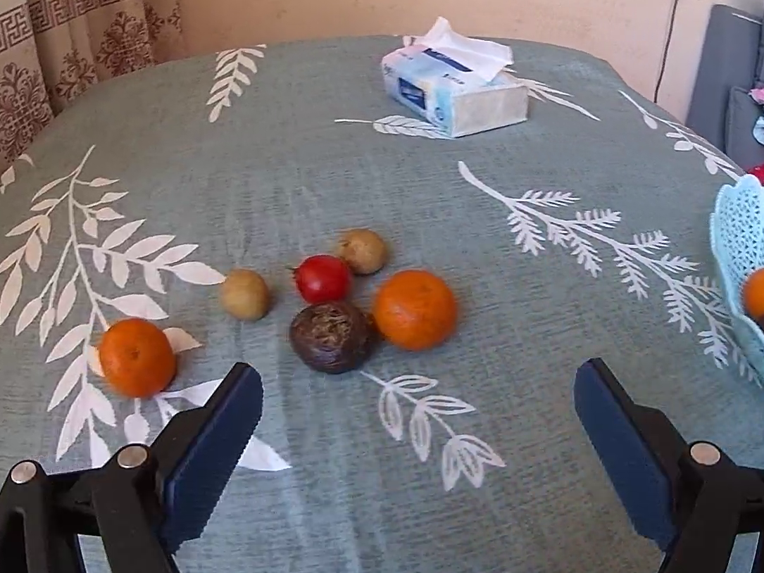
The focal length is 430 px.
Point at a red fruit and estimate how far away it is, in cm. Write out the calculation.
Pixel: (322, 279)
Endpoints: (295, 284), (351, 272)
Size in pixels = √((351 - 295)² + (284 - 272)²) = 57 px
Real size ≈ 2.9 cm
Distance = focal length · real size / size in pixels = 430 · 2.9 / 57 = 21.9 cm
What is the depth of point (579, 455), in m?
0.17
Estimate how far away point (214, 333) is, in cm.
20.9
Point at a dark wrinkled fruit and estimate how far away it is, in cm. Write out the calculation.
Pixel: (330, 336)
Endpoints: (305, 308), (361, 364)
Size in pixels = √((361 - 305)² + (364 - 308)²) = 79 px
Real size ≈ 3.7 cm
Distance = focal length · real size / size in pixels = 430 · 3.7 / 79 = 20.1 cm
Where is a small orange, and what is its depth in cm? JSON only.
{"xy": [134, 352], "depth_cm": 16.2}
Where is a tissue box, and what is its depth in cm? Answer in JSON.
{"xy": [443, 91], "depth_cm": 35.0}
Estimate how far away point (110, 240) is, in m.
0.25
